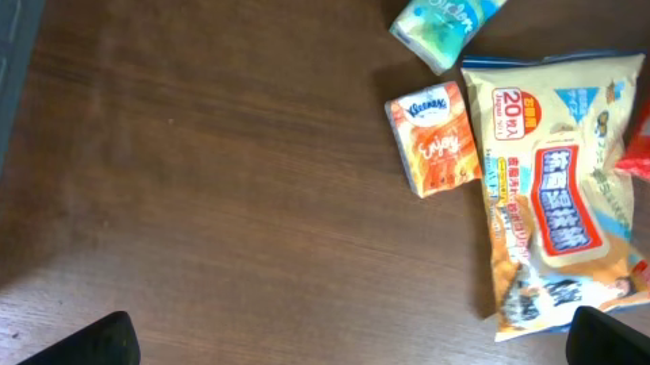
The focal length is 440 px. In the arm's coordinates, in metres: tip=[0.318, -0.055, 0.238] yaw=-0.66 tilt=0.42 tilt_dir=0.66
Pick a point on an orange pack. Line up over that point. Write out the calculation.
Orange pack: at (428, 118)
Where the gripper would land: (319, 204)
Error right in the picture ~ 0.075 m
Error up in the picture ~ 0.065 m
Picture right, in the arm's axes = (cos(yaw), sin(yaw)) = (cos(-0.66), sin(-0.66)) = (0.790, -0.613)
Picture up, in the arm's axes = (-sin(yaw), cos(yaw)) = (0.613, 0.790)
Move = error right * picture right + error up * picture up = 0.075 * (0.790, -0.613) + 0.065 * (0.613, 0.790) = (0.099, 0.005) m
Goal = tip + move = (0.318, -0.055) + (0.099, 0.005) = (0.417, -0.050) m
Length of the move = sqrt(0.099**2 + 0.005**2) = 0.099 m
Lined up before the move (within 0.02 m)? 0.099 >= 0.02, so no
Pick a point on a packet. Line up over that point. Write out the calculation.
Packet: at (551, 104)
Where the gripper would land: (319, 204)
Error right in the picture ~ 0.167 m
Error up in the picture ~ 0.077 m
Picture right, in the arm's axes = (cos(yaw), sin(yaw)) = (cos(-0.66), sin(-0.66)) = (0.790, -0.613)
Picture up, in the arm's axes = (-sin(yaw), cos(yaw)) = (0.613, 0.790)
Move = error right * picture right + error up * picture up = 0.167 * (0.790, -0.613) + 0.077 * (0.613, 0.790) = (0.179, -0.042) m
Goal = tip + move = (0.318, -0.055) + (0.179, -0.042) = (0.497, -0.097) m
Length of the move = sqrt(0.179**2 + (-0.042)**2) = 0.184 m
Lined up before the move (within 0.02 m)? 0.184 >= 0.02, so no
